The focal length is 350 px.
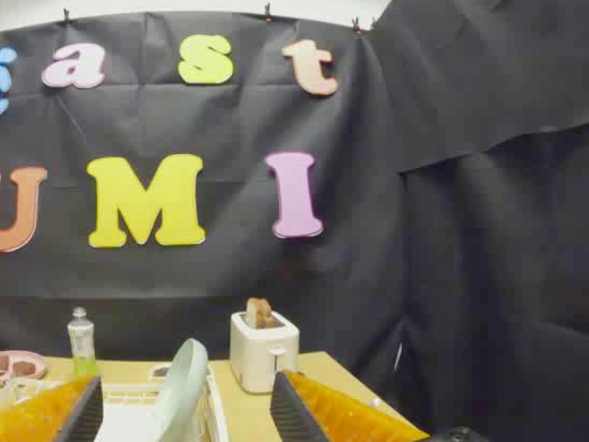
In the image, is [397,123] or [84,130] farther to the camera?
[397,123]

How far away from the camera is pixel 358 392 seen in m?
0.648

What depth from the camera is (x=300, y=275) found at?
3.564ft

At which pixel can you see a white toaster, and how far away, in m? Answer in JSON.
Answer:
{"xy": [263, 350], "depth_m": 0.665}

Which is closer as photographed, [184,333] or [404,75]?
[184,333]

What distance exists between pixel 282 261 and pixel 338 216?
0.841 feet

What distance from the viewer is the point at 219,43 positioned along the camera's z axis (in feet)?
3.657

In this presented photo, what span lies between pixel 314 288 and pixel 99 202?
739mm

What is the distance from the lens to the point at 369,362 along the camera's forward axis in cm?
112.9

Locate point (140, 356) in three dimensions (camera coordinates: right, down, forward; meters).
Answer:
(-0.439, 0.470, 0.880)

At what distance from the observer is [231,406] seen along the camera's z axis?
591 millimetres

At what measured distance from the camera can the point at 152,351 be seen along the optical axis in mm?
896

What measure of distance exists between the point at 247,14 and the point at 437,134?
90.7 cm

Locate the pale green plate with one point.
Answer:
(181, 392)

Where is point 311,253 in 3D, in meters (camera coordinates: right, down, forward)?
(0.057, 0.115, 1.105)

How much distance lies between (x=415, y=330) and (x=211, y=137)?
99.8 cm

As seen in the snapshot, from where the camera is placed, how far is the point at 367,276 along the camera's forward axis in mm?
1143

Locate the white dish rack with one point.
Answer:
(148,440)

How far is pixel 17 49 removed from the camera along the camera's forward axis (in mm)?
826
